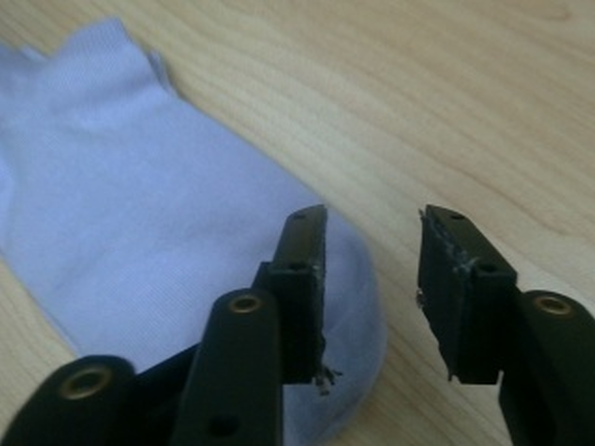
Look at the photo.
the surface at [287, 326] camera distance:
7.6 centimetres.
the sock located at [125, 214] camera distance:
12.8 centimetres.
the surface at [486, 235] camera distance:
14.1 centimetres.
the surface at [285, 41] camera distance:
17.3 centimetres.
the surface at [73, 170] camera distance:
13.5 centimetres.
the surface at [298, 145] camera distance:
15.7 centimetres.
